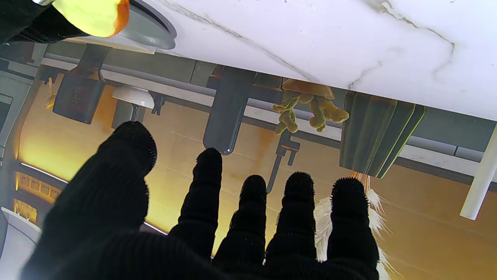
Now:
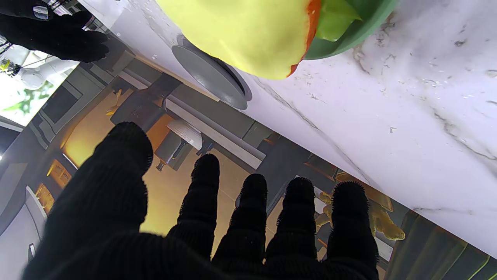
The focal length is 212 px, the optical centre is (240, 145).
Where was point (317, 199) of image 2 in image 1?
[271, 112]
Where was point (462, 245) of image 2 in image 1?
[393, 104]
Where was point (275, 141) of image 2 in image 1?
[220, 73]
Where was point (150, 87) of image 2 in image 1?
[80, 63]
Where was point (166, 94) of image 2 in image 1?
[99, 65]
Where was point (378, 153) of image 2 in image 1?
[294, 36]
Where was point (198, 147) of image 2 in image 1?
[151, 106]
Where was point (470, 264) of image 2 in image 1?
[402, 117]
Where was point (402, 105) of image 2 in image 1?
out of view
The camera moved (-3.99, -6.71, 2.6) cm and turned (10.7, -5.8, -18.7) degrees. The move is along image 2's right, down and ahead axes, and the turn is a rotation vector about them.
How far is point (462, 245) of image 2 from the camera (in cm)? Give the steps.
Same point in image 1: (393, 104)
Lens distortion: too large to triangulate
Depth by eye ~ 34.7 cm
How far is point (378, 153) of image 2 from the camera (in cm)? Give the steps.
Same point in image 1: (294, 36)
Lens distortion: small
With the camera's turn undone = (294, 36) rotated by (-10.7, 5.8, 18.7) degrees = (338, 104)
Disparity in y = 104 - 153 = -49 px
Pixels from centre = 104 - 145 = -41 px
Depth = (focal length * move down - pixels from centre * move ahead) / disparity = (212 * (-6.71) - (-41) * 2.6) / (-49) = (-1422.52 - (-106.6)) / (-49) = -1315.92 / (-49) = 26.9 cm
